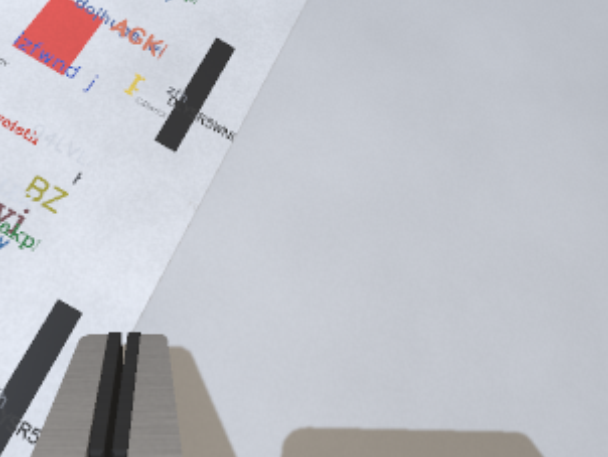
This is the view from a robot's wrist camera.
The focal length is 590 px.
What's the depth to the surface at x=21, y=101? 0.106 metres.
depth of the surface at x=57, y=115 0.109 metres.
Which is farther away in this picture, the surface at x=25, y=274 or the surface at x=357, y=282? The surface at x=357, y=282.
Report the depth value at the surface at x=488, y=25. 0.167 metres.
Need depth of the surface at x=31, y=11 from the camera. 0.112 metres.
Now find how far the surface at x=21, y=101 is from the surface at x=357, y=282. 0.077 metres.
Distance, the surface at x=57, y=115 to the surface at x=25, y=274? 0.032 metres.
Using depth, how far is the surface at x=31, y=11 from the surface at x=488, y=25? 0.119 metres.
